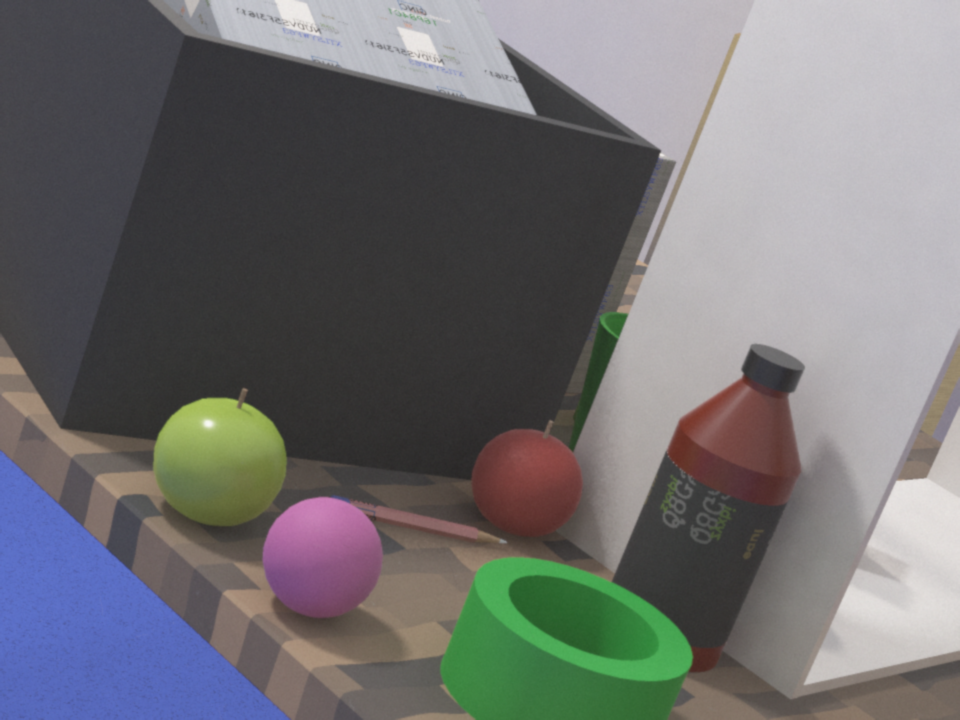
Query: Please compare the pencil and the ball at (x=322, y=557) and say which is nearer to the camera.
Result: the ball
Query: Hey, how wide's the ball at (x=322, y=557)?
Result: around 55 mm
Query: What is the distance between the camera and the bottle at (x=717, y=504)?
Result: around 1056 mm
